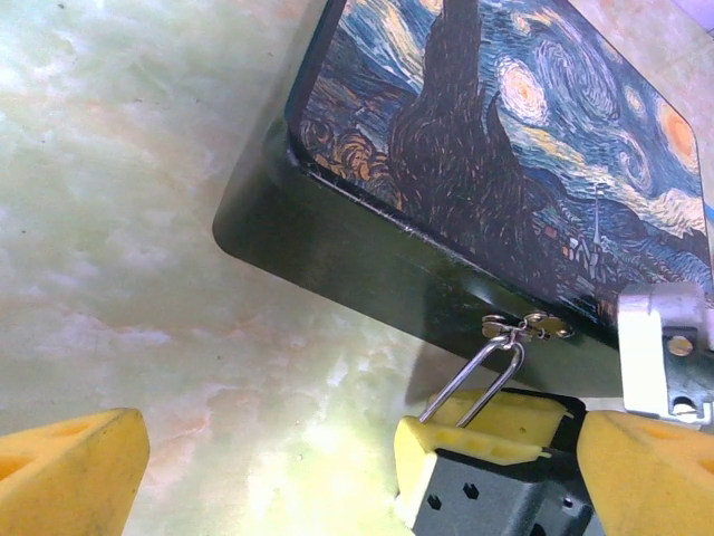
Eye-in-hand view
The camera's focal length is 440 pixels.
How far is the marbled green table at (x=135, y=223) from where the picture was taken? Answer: 0.172 m
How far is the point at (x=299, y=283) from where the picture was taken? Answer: 0.198 m
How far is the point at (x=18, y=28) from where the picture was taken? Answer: 0.168 m
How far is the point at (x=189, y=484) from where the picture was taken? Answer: 0.160 m
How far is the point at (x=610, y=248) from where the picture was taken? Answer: 0.189 m
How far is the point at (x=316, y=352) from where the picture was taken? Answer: 0.199 m
